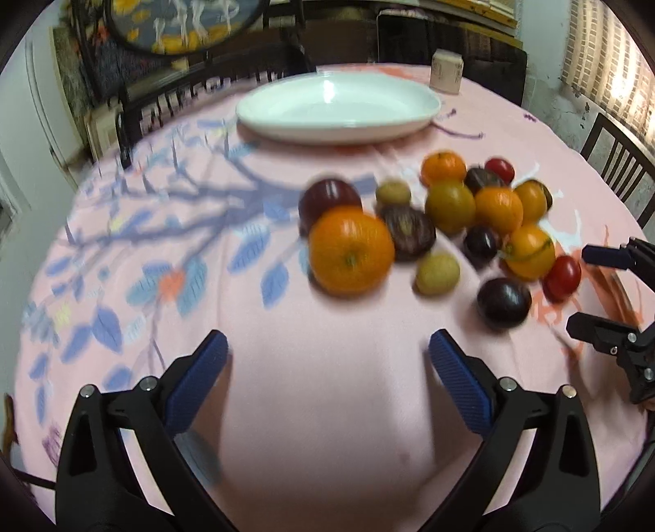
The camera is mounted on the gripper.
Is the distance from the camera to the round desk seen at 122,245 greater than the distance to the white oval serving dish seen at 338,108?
nope

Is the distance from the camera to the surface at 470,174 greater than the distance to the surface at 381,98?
nope

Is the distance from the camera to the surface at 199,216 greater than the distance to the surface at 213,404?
yep

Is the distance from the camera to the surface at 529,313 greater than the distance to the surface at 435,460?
yep

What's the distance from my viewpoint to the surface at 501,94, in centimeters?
114.6 cm

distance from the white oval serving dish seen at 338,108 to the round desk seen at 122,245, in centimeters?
30.4 cm

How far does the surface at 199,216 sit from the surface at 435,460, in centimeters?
22.9 cm

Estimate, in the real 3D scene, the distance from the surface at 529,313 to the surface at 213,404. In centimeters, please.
19.5 cm

